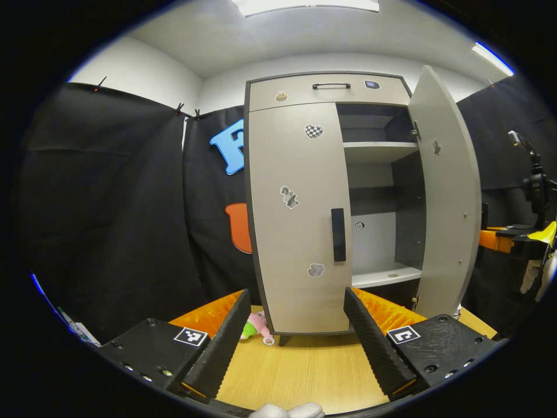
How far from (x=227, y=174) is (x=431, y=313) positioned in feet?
3.421

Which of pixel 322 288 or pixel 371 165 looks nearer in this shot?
pixel 322 288

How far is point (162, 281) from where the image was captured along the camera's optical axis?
692 mm

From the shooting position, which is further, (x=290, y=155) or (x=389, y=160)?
(x=389, y=160)

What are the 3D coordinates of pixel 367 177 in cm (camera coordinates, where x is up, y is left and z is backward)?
(14.4, -34.8, -66.1)

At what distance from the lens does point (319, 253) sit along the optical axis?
17.41 inches

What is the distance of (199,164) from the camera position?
0.925 metres

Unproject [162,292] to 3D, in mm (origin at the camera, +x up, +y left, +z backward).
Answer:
(-438, 567, -670)

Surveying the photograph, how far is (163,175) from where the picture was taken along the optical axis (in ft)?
2.549

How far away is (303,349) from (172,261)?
732 millimetres

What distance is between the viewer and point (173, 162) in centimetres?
82.9

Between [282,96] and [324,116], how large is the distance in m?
0.143

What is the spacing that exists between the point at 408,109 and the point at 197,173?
3.233 feet

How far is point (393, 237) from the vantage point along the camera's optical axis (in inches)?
25.80

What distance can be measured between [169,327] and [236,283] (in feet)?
3.109

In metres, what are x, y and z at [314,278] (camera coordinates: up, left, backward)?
(-0.210, -0.092, -0.451)

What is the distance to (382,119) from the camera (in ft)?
1.637

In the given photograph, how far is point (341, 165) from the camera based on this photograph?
0.420 metres

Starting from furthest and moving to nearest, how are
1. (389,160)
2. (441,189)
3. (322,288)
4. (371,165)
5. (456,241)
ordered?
(371,165), (389,160), (322,288), (441,189), (456,241)

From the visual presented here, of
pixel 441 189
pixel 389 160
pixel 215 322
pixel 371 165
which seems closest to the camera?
pixel 215 322

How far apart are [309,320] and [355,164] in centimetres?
65.6

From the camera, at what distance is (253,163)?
0.453 m

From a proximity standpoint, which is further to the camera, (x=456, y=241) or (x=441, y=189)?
(x=441, y=189)
